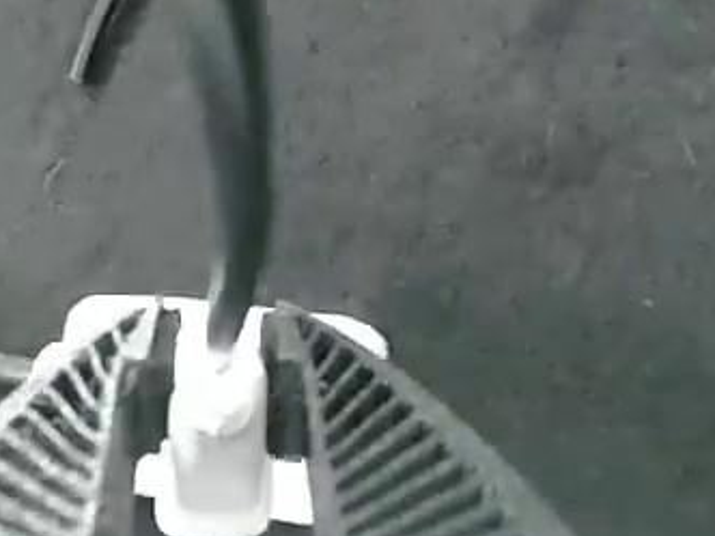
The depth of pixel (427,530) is 0.093 metres.
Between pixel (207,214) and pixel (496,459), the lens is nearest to pixel (496,459).
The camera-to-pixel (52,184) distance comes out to 0.178 metres.
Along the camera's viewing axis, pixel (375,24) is 0.169 metres out.
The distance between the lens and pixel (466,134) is 0.162 metres.
